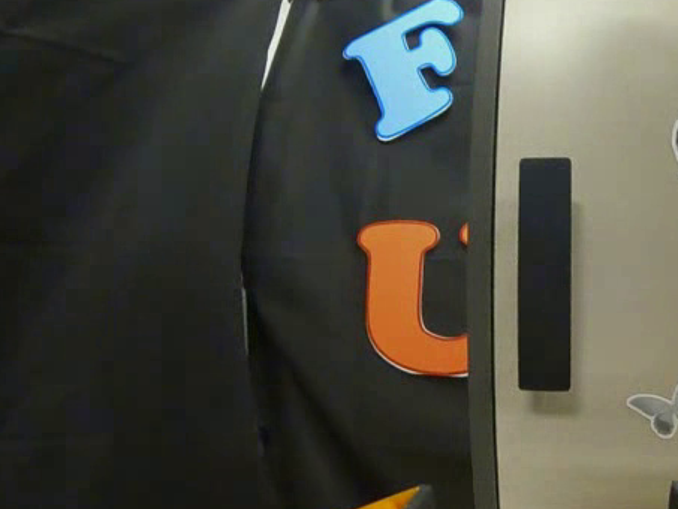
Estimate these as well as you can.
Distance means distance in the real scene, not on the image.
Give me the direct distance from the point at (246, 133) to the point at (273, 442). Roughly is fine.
70 centimetres
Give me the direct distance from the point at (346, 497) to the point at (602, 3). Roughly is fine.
97 centimetres
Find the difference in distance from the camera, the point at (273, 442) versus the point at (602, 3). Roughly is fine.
65 centimetres
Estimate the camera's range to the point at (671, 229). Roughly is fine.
23 centimetres
